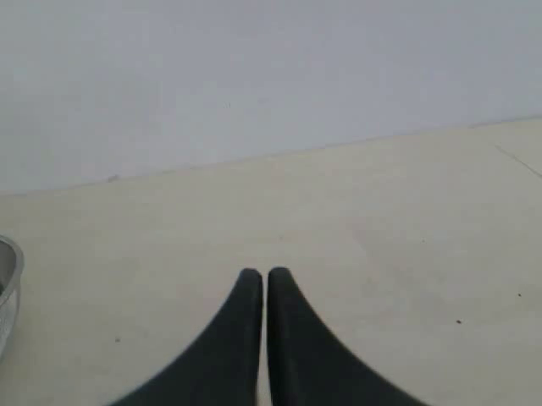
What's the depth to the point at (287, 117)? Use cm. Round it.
About 66 centimetres.

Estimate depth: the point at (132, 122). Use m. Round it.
About 0.64 metres.

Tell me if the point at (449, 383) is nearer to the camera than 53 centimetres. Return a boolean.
True

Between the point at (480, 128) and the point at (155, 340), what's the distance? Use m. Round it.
About 0.57 metres.

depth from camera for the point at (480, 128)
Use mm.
About 660 millimetres.

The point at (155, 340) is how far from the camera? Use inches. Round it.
About 14 inches.

